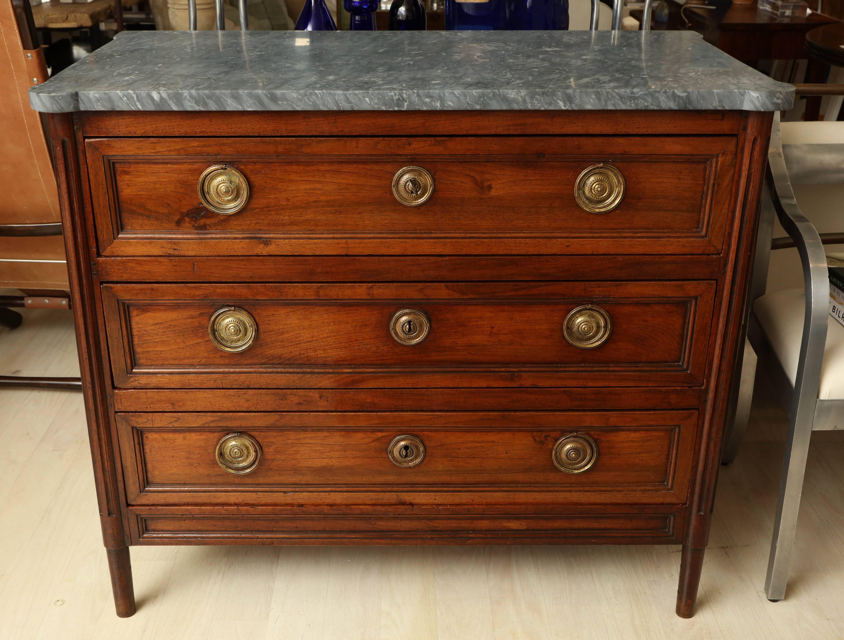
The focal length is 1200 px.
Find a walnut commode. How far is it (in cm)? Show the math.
Location: (406, 324)
Endpoints: (77, 329), (740, 319)
Size in pixels = √((740 - 77)² + (329 - 319)²) = 663 px
Physical size ≈ 108.9 cm
Distance = focal length × physical size / size in pixels = 1200 × 108.9 / 663 = 197.1 cm
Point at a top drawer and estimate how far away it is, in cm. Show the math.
Location: (374, 216)
Endpoints: (95, 196), (728, 196)
Size in pixels = 728 - 95 = 633 px
Physical size ≈ 99.4 cm
Distance = focal length × physical size / size in pixels = 1200 × 99.4 / 633 = 188.4 cm
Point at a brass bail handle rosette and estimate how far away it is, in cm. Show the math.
Location: (223, 189)
Endpoints: (202, 174), (245, 205)
Size in pixels = √((245 - 202)² + (205 - 174)²) = 53 px
Physical size ≈ 8.3 cm
Distance = focal length × physical size / size in pixels = 1200 × 8.3 / 53 = 187.9 cm
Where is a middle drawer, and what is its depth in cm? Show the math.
Location: (406, 336)
Endpoints: (111, 336), (706, 332)
Size in pixels = √((706 - 111)² + (336 - 332)²) = 595 px
Physical size ≈ 98.3 cm
Distance = focal length × physical size / size in pixels = 1200 × 98.3 / 595 = 198.3 cm
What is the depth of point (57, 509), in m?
2.447
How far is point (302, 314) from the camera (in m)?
1.966
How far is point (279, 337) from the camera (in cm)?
198.4
